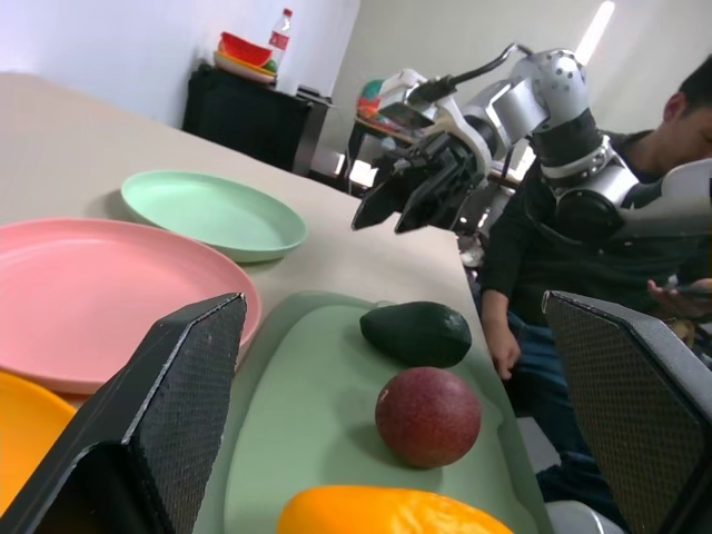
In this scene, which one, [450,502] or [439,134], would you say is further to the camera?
[439,134]

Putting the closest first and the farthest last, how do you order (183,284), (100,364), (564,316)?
(564,316)
(100,364)
(183,284)

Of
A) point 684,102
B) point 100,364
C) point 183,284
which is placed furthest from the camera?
point 684,102

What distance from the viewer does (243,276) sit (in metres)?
0.353

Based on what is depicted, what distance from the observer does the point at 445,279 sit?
0.567 meters

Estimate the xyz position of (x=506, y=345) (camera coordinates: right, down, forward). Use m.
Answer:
(0.306, 0.157, 0.897)

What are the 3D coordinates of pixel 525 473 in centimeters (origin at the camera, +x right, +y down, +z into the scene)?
(11.1, 13.6, 28.7)

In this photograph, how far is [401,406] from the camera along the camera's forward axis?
0.249 m

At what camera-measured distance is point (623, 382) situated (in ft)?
0.240

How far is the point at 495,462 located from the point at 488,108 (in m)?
0.286

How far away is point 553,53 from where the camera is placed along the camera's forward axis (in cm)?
38.7

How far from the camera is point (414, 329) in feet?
1.137

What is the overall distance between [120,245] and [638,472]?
1.260 ft

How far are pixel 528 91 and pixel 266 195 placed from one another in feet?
1.078

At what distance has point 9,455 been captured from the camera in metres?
0.181

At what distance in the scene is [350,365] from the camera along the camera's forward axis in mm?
324

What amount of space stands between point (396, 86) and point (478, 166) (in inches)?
3.85

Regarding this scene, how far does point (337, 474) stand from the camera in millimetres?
234

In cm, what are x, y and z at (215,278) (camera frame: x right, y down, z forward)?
(-11.6, 0.8, 35.6)

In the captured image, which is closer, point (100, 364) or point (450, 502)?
point (450, 502)

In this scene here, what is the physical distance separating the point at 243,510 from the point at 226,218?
0.369m

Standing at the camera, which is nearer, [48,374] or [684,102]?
[48,374]

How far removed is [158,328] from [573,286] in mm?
981
